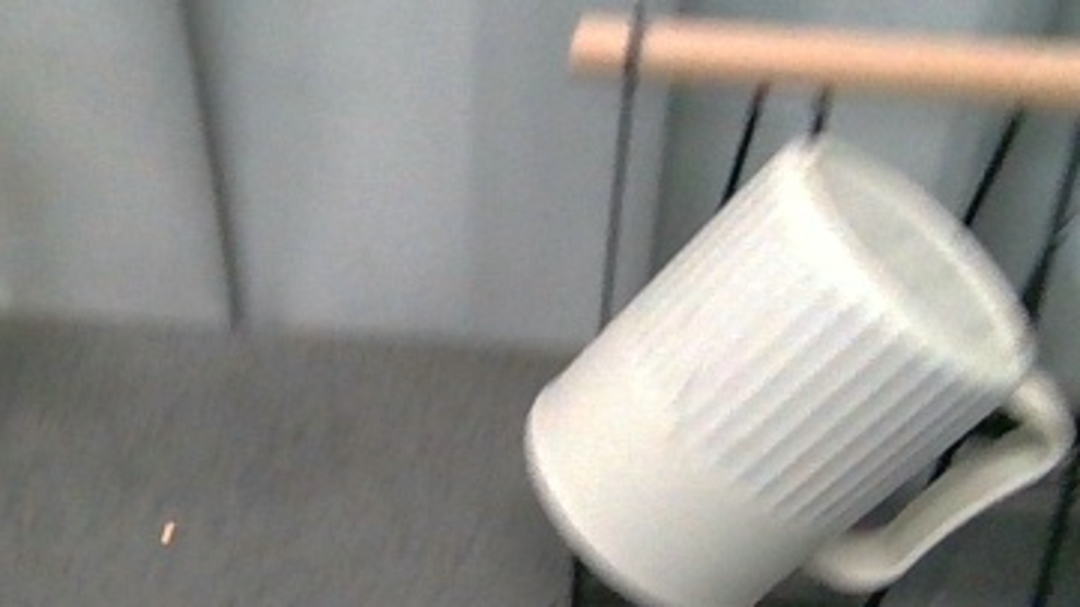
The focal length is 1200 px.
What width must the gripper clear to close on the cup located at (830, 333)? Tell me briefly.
About 12 cm across.

